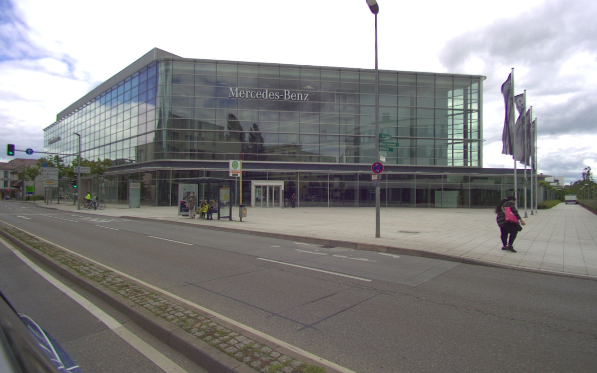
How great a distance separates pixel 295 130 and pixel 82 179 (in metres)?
42.4

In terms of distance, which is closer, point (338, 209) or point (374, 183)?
point (338, 209)

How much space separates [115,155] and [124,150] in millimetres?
2458

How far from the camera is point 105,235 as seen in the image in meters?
10.1

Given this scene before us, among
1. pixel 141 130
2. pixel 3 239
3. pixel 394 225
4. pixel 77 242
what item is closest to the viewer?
pixel 77 242

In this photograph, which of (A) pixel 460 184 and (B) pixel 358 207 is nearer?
(B) pixel 358 207

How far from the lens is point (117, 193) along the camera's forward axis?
43.2 m

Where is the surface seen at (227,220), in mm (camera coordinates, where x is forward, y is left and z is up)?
(14868, 3200, -1639)

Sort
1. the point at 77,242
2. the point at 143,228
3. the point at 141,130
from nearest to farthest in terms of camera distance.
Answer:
the point at 77,242 → the point at 143,228 → the point at 141,130

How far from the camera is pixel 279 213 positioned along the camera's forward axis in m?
22.3

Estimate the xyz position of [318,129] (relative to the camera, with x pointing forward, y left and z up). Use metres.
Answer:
(36.33, -2.84, 6.36)

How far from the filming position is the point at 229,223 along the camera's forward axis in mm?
13852

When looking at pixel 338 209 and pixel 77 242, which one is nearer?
pixel 77 242

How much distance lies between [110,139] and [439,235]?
155 feet

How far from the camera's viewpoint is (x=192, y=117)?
7133 centimetres

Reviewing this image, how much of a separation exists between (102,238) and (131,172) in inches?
1726

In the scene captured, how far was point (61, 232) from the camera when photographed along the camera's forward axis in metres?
10.4

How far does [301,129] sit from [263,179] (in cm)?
721

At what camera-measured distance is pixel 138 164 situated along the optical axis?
1362 inches

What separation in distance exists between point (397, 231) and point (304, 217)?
7.77 meters

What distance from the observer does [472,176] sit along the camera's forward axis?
52552mm

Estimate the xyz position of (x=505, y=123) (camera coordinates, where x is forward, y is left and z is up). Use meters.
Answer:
(18.46, -12.56, 3.57)

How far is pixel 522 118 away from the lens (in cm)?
2210
